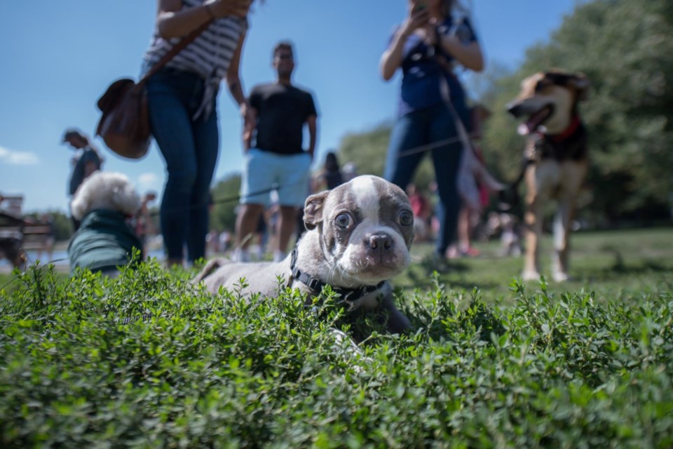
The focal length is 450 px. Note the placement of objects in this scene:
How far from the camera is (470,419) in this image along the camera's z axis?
1303 mm

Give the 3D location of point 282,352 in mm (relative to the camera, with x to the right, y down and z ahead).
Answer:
(-201, 474, 1670)

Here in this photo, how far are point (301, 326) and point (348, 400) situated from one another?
49 cm

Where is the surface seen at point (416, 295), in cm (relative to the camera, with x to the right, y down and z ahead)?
(45, 39, 250)

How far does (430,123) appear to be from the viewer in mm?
4887

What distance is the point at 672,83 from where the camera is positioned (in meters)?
19.3

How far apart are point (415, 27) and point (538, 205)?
274cm

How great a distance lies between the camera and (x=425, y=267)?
523cm

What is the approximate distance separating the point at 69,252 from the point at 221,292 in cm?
207

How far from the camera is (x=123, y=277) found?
226 centimetres

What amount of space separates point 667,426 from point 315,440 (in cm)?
90

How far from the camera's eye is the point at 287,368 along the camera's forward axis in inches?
65.6

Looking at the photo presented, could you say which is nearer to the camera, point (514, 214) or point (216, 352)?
point (216, 352)

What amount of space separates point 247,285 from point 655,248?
12.1m

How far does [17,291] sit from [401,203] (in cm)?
186

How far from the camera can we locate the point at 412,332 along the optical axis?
1.95 m

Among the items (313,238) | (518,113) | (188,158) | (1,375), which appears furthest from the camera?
(518,113)

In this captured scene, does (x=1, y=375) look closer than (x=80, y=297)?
Yes

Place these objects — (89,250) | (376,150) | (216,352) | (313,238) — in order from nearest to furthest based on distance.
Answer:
1. (216,352)
2. (313,238)
3. (89,250)
4. (376,150)

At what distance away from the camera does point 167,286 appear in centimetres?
237

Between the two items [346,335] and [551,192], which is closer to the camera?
[346,335]

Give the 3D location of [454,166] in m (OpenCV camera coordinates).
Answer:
(1.31, -0.64, 5.01)

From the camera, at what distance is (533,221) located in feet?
18.4
